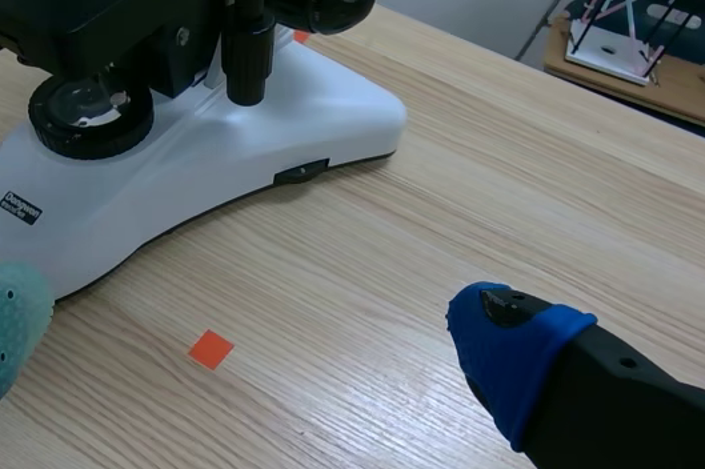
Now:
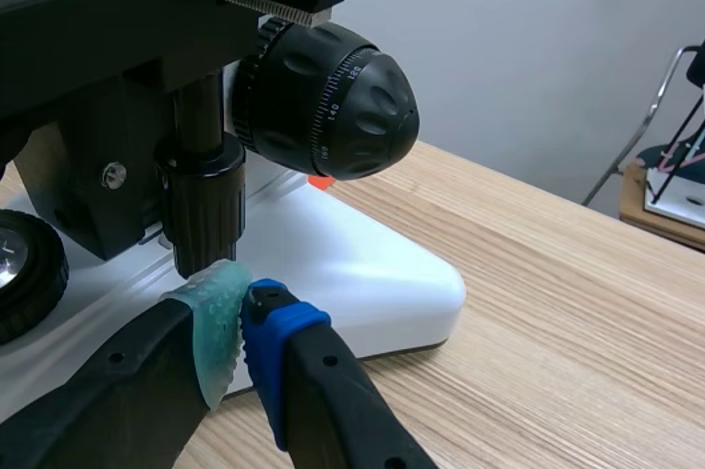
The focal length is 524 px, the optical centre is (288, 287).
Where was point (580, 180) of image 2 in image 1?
[514, 34]
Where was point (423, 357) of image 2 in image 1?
[378, 165]
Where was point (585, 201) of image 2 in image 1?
[519, 54]
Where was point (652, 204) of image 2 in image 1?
[571, 54]
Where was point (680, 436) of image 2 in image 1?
[541, 205]
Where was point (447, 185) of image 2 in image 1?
[393, 40]
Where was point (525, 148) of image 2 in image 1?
[465, 3]
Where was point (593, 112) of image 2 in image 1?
out of view
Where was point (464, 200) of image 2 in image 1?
[406, 51]
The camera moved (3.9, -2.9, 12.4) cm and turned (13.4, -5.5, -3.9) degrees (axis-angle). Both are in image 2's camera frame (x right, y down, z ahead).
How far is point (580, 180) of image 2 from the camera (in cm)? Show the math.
Same point in image 1: (514, 34)
Lens distortion: small
With the camera's turn undone = (514, 34) rotated by (-13.4, 5.5, 3.9) degrees = (568, 181)
Shift in x = 568 - 580 = -12 px
Pixels from centre = 568 - 288 = 280 px
Depth = (focal length × move right - pixels from centre × move ahead) / shift = (524 × 3.9 - 280 × 12.4) / (-12) = (2043.6 - 3472) / (-12) = -1428.4 / (-12) = 119.0 cm
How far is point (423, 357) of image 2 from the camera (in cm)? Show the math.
Same point in image 1: (378, 165)
Lens distortion: small
With the camera's turn undone = (378, 165) rotated by (-13.4, 5.5, 3.9) degrees = (432, 296)
Shift in y = 296 - 357 = -61 px
Pixels from centre = 296 - 287 = 9 px
Depth = (focal length × move down - pixels from centre × move ahead) / shift = (524 × (-2.9) - 9 × 12.4) / (-61) = (-1519.6 - 111.6) / (-61) = -1631.2 / (-61) = 26.7 cm
